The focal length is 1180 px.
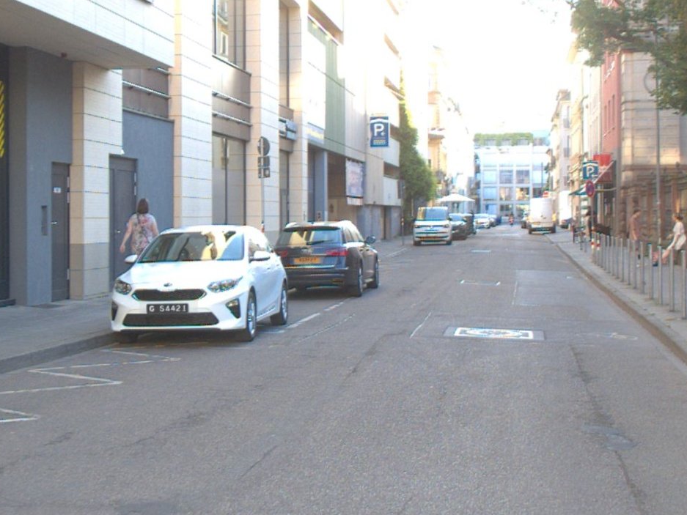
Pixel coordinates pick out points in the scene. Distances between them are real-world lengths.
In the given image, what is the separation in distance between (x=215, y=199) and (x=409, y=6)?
172ft

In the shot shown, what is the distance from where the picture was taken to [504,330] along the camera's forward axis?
16173 mm

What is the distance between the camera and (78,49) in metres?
18.3

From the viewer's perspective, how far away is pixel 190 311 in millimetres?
14466

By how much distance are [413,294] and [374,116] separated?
37296 mm

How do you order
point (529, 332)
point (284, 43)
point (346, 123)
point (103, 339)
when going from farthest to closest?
point (346, 123)
point (284, 43)
point (529, 332)
point (103, 339)

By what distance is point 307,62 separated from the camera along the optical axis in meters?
41.3

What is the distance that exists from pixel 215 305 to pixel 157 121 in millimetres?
10946

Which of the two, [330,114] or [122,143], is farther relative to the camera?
[330,114]

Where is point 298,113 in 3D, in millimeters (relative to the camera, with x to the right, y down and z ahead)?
(-1554, -4701, 40524)

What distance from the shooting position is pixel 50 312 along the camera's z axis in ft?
56.2

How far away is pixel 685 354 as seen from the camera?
14017mm

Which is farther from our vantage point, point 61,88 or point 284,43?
point 284,43

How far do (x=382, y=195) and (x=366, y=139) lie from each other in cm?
702

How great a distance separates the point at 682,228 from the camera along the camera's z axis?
113 feet

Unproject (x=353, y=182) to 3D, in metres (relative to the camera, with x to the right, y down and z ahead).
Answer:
(0.43, -3.32, 55.33)

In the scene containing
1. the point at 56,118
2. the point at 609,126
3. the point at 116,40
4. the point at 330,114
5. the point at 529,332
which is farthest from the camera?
the point at 609,126

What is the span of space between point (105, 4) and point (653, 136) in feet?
124

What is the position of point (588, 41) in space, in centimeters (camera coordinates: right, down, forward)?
(743, -630, 3679)

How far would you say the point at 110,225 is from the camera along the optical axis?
2103 cm

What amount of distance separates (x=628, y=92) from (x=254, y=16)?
2294cm

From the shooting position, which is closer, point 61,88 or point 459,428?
point 459,428

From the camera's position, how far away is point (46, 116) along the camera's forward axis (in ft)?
60.9
